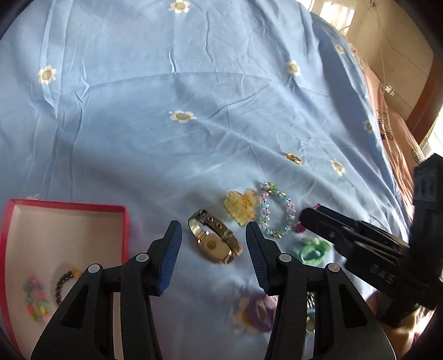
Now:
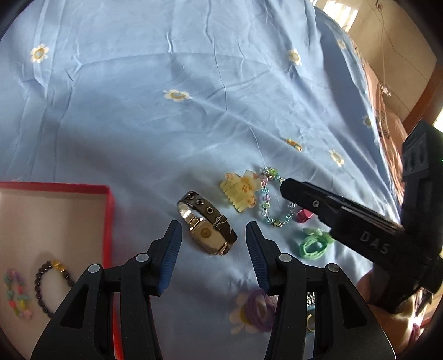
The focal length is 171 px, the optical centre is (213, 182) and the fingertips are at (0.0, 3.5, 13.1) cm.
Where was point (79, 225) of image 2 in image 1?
[99, 240]
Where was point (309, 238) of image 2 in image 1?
[307, 246]
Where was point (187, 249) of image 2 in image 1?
[195, 259]
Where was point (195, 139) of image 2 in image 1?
[200, 160]
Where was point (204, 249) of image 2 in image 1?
[210, 258]
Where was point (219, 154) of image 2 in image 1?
[222, 173]
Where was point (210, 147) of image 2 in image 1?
[214, 167]
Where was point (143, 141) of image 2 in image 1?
[152, 164]
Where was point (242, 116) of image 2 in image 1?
[244, 133]
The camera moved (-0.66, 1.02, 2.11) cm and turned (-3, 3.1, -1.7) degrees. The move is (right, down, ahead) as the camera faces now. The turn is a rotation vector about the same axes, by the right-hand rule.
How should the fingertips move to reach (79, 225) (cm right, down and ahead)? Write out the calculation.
In image 1: (99, 240)
Lens distortion: too large to triangulate
Depth by eye ~ 12.5 cm
Right of the camera ~ -13.2 cm
Down from the camera ~ 4.2 cm
Offset = (right, down, depth) - fingertips = (-13.2, 4.2, 12.5) - (0.0, 3.5, 13.1) = (-13.2, 0.7, -0.6) cm
If I closed now, would that point be between the fingertips? no
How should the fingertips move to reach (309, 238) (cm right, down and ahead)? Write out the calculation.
In image 1: (307, 246)
Lens distortion: large, but it mostly cancels out here
With the camera's turn undone = (307, 246) rotated by (3, -3.1, 1.7) degrees = (292, 237)
Disparity in x = 292 - 309 = -17 px
Pixels from centre = 292 - 213 = 79 px
Depth = (focal length * move right - pixels from centre * move ahead) / disparity = (171 * (-0.66) - 79 * 2.11) / (-17) = (-112.86 - 166.69) / (-17) = -279.55 / (-17) = 16.4 cm
Right of the camera ~ 10.8 cm
Down from the camera ~ 6.3 cm
Offset = (right, down, depth) - fingertips = (10.8, 6.3, 16.4) - (0.0, 3.5, 13.1) = (10.8, 2.8, 3.3) cm
If I closed now, would that point be between the fingertips? no
